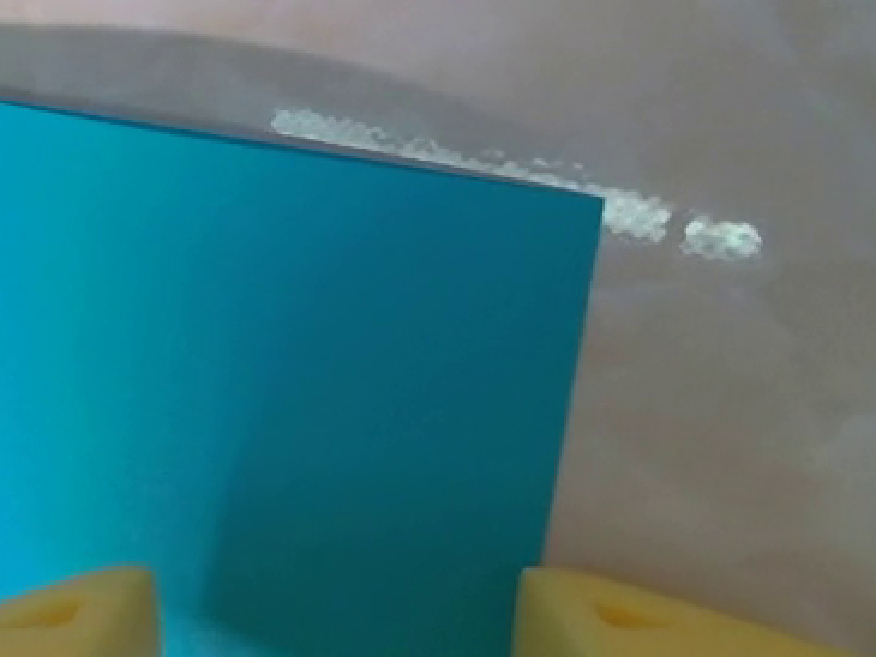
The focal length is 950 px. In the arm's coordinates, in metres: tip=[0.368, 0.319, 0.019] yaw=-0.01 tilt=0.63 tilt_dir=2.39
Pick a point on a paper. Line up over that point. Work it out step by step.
Paper: pixel (267, 375)
Spot straight below the gripper: (376, 582)
Offset right in the picture ≈ -0.012 m
Offset up in the picture ≈ 0.022 m
Picture right, in the arm's axes = (cos(yaw), sin(yaw)) = (cos(-0.01), sin(-0.01)) = (1.000, -0.010)
Picture up, in the arm's axes = (-sin(yaw), cos(yaw)) = (0.010, 1.000)
Move = offset right × picture right + offset up × picture up = -0.012 × (1.000, -0.010) + 0.022 × (0.010, 1.000) = (-0.012, 0.022) m
Goal = tip + move = (0.368, 0.319) + (-0.012, 0.022) = (0.356, 0.341) m
Length of the move = √((-0.012)² + 0.022²) = 0.025 m
Lined up already (within 0.02 m)? 0.025 ≥ 0.02, so no
